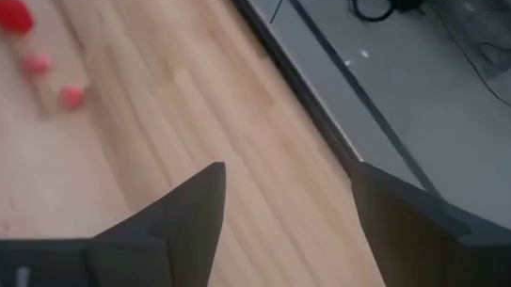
**Question:** Answer right or left: which side of the gripper is the pale red fruit at (71, 92) on in the image?
**Answer:** Left

**Question:** To land on the pale red fruit at (71, 92), should the red strawberry at (8, 13) move up or down on screen?
**Answer:** Down

**Question:** Quick check: is the red strawberry at (8, 13) left or right of the hand in the frame?
**Answer:** Left

